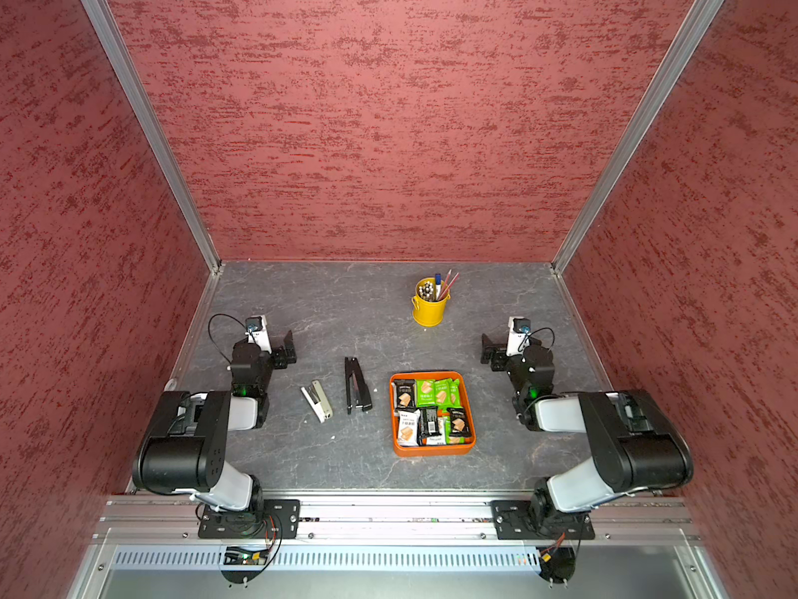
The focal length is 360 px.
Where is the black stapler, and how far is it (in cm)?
(358, 394), 91.1 cm
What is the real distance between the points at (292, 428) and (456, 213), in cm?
77.6
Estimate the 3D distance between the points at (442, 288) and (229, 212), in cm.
68.9
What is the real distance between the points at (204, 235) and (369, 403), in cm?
74.8
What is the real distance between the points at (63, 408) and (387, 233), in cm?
90.4
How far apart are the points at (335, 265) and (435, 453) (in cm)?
68.2
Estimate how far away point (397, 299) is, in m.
1.153
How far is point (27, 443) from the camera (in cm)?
59.2
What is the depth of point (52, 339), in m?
0.637
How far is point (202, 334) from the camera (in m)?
1.069
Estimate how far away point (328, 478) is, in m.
0.809
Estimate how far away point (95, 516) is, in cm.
74.2
